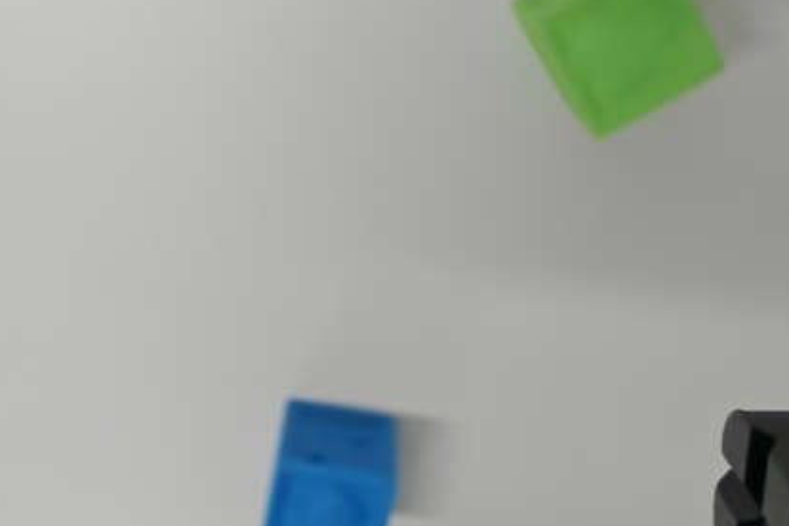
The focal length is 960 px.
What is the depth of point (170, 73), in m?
0.422
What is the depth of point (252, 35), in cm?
41.7
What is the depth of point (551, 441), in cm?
47.0
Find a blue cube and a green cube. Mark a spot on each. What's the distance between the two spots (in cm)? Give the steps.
Blue cube: pixel (336, 467), depth: about 42.4 cm
Green cube: pixel (616, 29), depth: about 36.4 cm
Gap in the image plane: about 21.2 cm
Depth gap = 42.4 - 36.4 = 6.0 cm
Total distance = sqrt(gap in the image plane^2 + depth gap^2) = sqrt(21.2^2 + 6.0^2) = 22.0 cm
